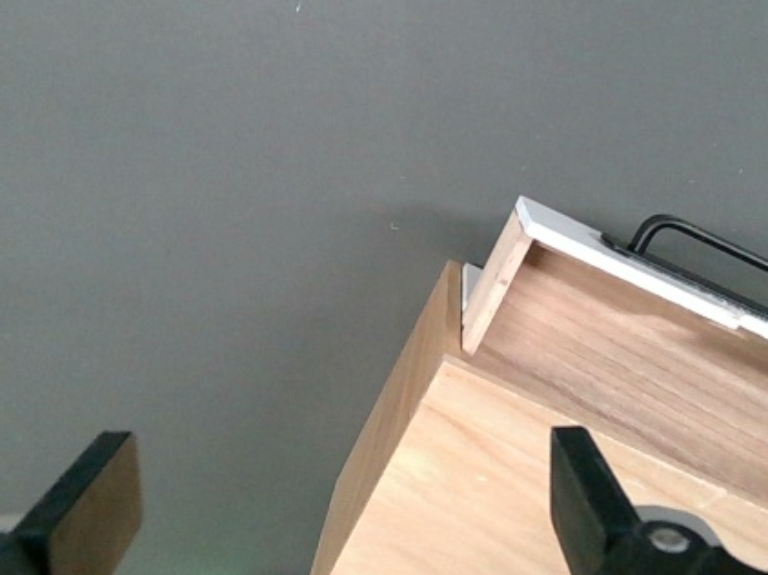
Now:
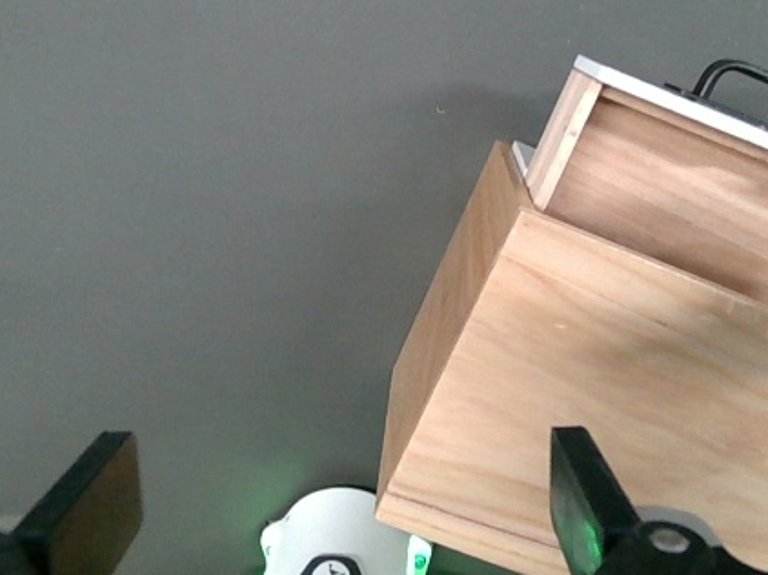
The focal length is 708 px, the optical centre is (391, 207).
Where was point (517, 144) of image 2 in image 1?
[468, 268]
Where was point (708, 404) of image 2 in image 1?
hidden
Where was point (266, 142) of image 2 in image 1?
[220, 246]
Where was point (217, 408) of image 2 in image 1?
[157, 507]
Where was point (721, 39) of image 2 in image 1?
[677, 175]
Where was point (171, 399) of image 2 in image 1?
hidden
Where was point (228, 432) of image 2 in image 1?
[167, 532]
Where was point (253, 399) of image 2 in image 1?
[194, 500]
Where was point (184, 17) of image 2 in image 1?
[146, 119]
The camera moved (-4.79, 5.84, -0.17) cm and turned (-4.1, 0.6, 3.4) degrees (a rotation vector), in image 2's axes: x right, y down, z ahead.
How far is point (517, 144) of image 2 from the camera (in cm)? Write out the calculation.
In image 1: (468, 268)
Lens distortion: small
Corrected for the turn = (468, 268) rotated by (4.1, -0.6, -3.4) degrees = (462, 213)
Shift in y = 213 - 144 = 69 px
Pixels from centre = 213 - 207 = 6 px
Depth = (focal length * move down - pixels from centre * move ahead) / shift = (708 * 5.84 - 6 * (-0.17)) / 69 = (4134.72 - (-1.02)) / 69 = 4135.74 / 69 = 59.9 cm
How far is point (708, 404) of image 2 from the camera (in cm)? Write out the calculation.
In image 1: hidden, so can't triangulate
Depth: about 46.2 cm
